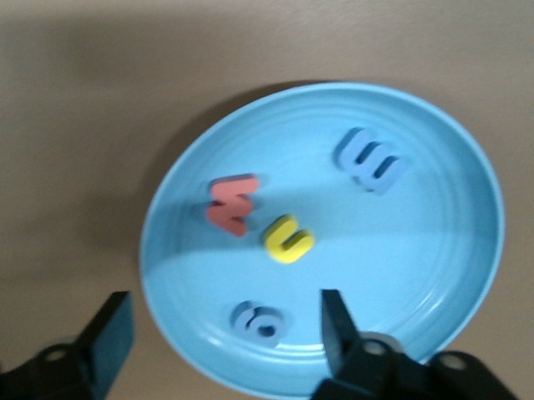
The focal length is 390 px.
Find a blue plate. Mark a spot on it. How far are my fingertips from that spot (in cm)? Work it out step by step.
Where the fingertips would meet: pixel (226, 301), depth ≈ 16.4 cm
Blue plate: pixel (410, 251), depth ≈ 23.4 cm
Forward = object depth - fingertip depth = 23.4 - 16.4 = 7.0 cm
Right of the fingertips ≈ 10.6 cm
Down from the fingertips ≈ -0.5 cm
Distance = sqrt(forward^2 + right^2 + down^2) = sqrt(7.0^2 + 10.6^2 + (-0.5)^2) = 12.7 cm
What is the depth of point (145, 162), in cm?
21.0
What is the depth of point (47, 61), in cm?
19.0
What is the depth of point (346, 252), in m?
0.233
